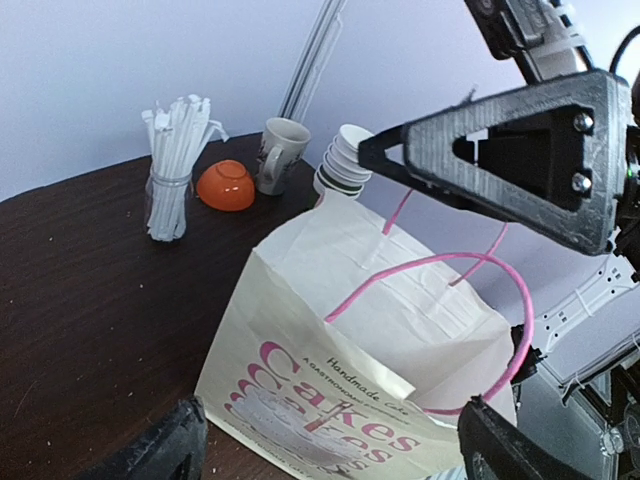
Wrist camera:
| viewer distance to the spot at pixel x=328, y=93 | 792 millimeters |
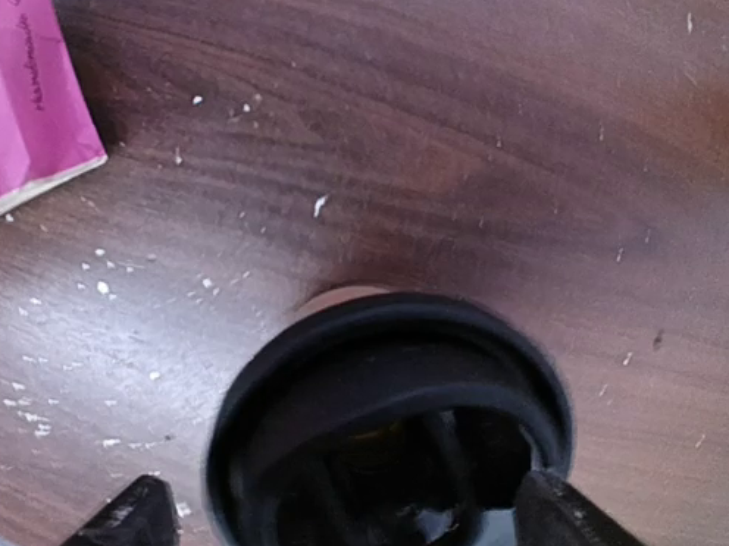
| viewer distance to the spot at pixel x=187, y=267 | 196 millimeters |
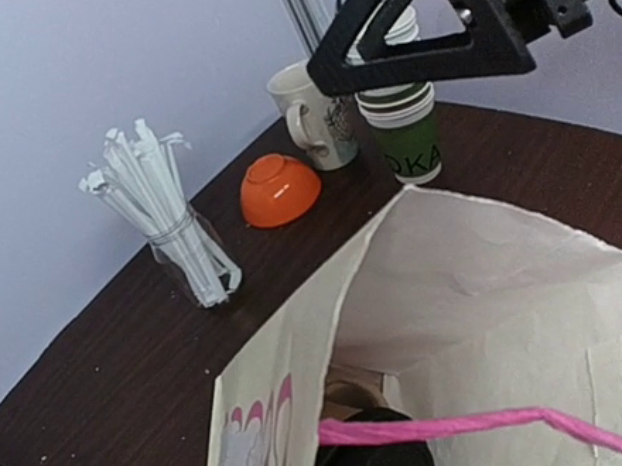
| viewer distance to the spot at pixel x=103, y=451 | 456 millimeters |
